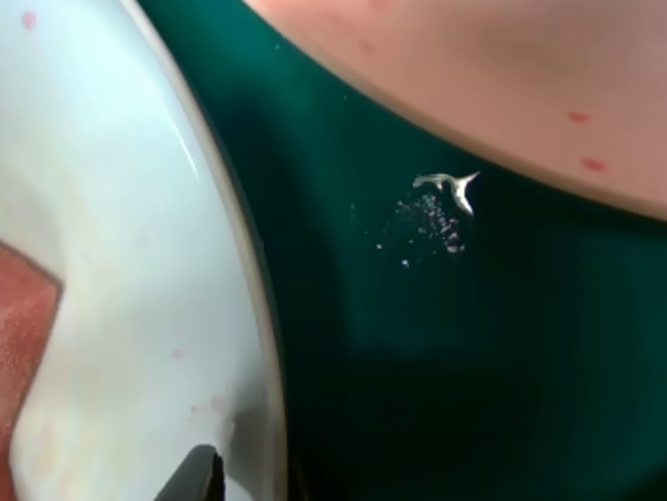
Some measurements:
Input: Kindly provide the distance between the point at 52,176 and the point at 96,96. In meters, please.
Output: 0.016 m
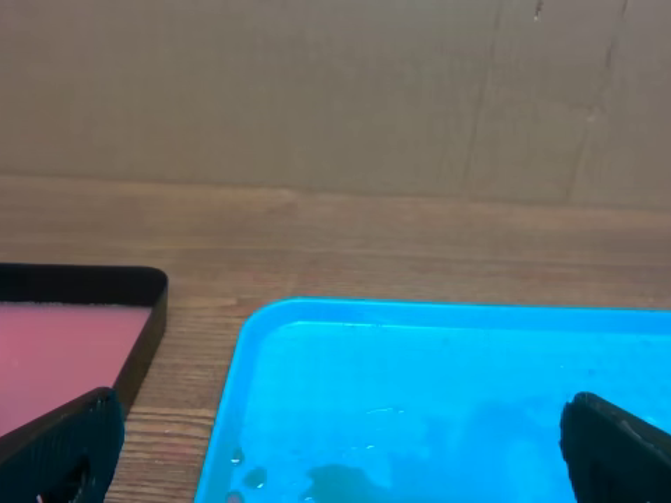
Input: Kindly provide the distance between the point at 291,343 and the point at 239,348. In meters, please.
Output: 0.044 m
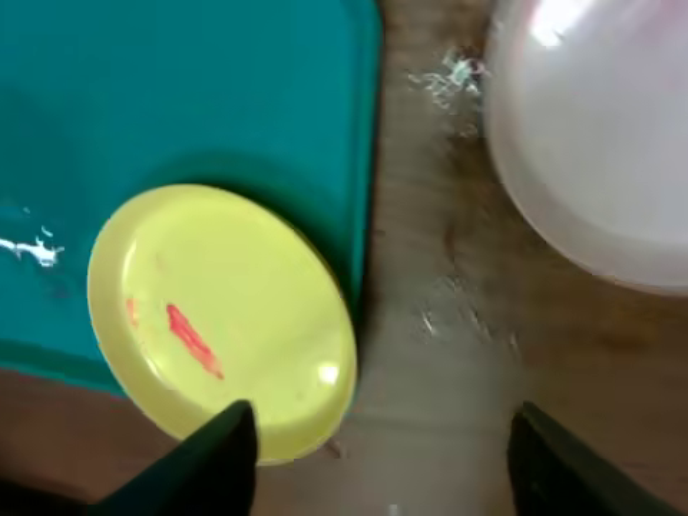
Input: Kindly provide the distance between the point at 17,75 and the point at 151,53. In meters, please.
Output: 0.095 m
